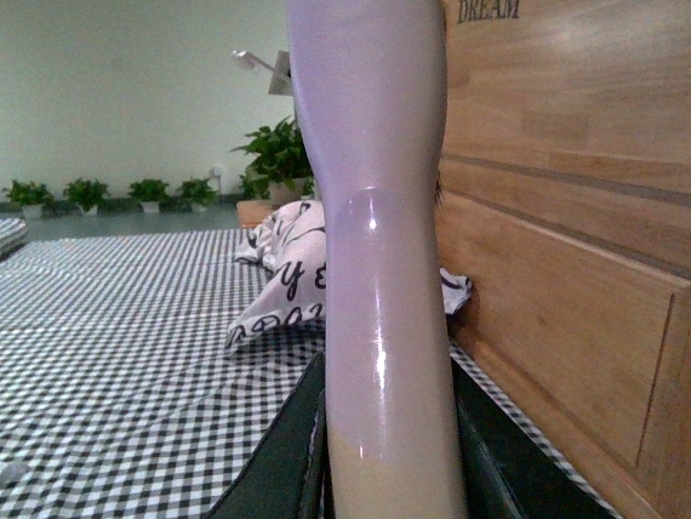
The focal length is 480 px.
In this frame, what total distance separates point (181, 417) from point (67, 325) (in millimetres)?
463

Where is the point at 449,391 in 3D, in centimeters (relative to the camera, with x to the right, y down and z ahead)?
(1.8, 2.2, 8.2)

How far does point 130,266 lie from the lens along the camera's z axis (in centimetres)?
131.3

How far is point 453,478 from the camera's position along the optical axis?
0.075 m

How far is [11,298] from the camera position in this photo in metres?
1.089

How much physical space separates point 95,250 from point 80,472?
1.068 meters

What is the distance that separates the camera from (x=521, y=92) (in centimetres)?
64.5

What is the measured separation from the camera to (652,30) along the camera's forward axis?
44.1 cm

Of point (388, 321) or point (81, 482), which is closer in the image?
point (388, 321)

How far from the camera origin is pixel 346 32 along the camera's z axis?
0.350 feet

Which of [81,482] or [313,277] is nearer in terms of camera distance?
[81,482]

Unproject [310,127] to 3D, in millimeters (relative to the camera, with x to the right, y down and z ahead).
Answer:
(-8, -30, 110)

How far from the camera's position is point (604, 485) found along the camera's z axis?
0.539 m

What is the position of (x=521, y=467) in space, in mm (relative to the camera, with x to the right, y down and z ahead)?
(25, 30, 69)

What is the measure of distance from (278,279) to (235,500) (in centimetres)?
77.7

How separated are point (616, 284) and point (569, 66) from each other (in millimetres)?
254

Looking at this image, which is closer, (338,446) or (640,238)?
(338,446)

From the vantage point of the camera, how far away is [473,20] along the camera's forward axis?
0.738 meters

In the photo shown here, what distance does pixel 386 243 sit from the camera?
9.2cm

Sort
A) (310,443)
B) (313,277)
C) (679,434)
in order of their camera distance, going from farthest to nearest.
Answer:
(313,277)
(679,434)
(310,443)

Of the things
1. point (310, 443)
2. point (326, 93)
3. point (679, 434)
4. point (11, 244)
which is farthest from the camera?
point (11, 244)

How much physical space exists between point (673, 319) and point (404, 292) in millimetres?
457

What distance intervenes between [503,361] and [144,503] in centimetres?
52.7
